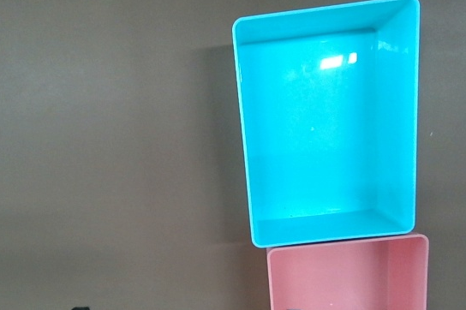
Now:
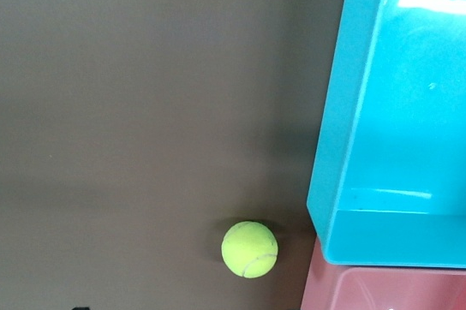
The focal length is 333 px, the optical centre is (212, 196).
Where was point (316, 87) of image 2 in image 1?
[238, 142]
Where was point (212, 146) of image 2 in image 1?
[181, 190]
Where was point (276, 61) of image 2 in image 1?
[209, 131]
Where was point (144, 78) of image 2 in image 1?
[132, 155]
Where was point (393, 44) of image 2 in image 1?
[279, 108]
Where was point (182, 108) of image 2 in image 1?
[158, 169]
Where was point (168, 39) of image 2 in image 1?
[143, 131]
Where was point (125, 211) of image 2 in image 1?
[132, 242]
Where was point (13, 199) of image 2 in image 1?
[60, 244]
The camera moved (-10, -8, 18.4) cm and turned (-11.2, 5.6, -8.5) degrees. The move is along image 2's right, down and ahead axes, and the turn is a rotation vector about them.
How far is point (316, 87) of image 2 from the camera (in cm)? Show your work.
Match in image 1: (238, 142)
Lens distortion: small
With the camera's turn undone = (238, 142) rotated by (11.2, -5.6, 8.5) degrees = (219, 75)
Shift in x = 219 - 316 = -97 px
Pixels from centre = 219 - 212 = 7 px
Depth = (focal length × move right - pixels from centre × move ahead) / shift = (333 × (-10) - 7 × 18.4) / (-97) = (-3330 - 128.8) / (-97) = -3458.8 / (-97) = 35.7 cm
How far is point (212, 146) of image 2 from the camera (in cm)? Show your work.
Match in image 1: (181, 190)
Lens distortion: small
With the camera's turn undone = (181, 190) rotated by (11.2, -5.6, 8.5) degrees = (153, 116)
Shift in x = 153 - 212 = -59 px
Pixels from centre = 153 - 212 = -59 px
Depth = (focal length × move right - pixels from centre × move ahead) / shift = (333 × (-10) - (-59) × 18.4) / (-59) = (-3330 - (-1085.6)) / (-59) = -2244.4 / (-59) = 38.0 cm
